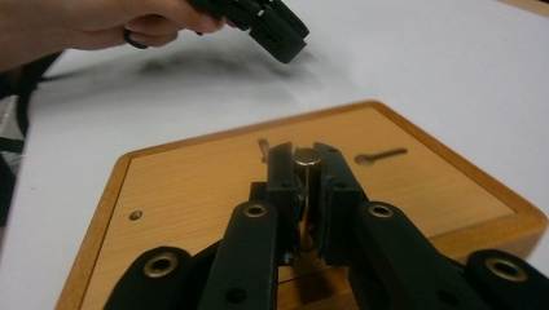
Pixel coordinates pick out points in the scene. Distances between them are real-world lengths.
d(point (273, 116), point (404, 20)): 21.6 centimetres
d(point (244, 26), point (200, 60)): 9.1 centimetres
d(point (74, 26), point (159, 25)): 6.1 centimetres
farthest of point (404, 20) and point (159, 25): point (404, 20)
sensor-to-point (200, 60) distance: 28.4 centimetres
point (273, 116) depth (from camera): 21.8 centimetres
